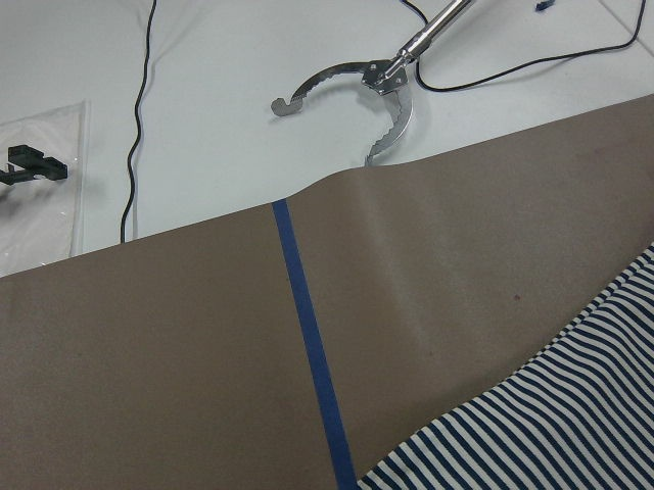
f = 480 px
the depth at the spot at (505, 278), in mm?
I'd say 281 millimeters.
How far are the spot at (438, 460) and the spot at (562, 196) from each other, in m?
Just about 0.184 meters.
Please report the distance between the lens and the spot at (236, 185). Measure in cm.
48.2 centimeters from the camera.
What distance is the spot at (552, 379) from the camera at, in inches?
Its depth is about 9.4 inches.
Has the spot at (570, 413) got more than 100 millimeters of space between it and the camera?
yes
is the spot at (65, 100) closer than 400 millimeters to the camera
no
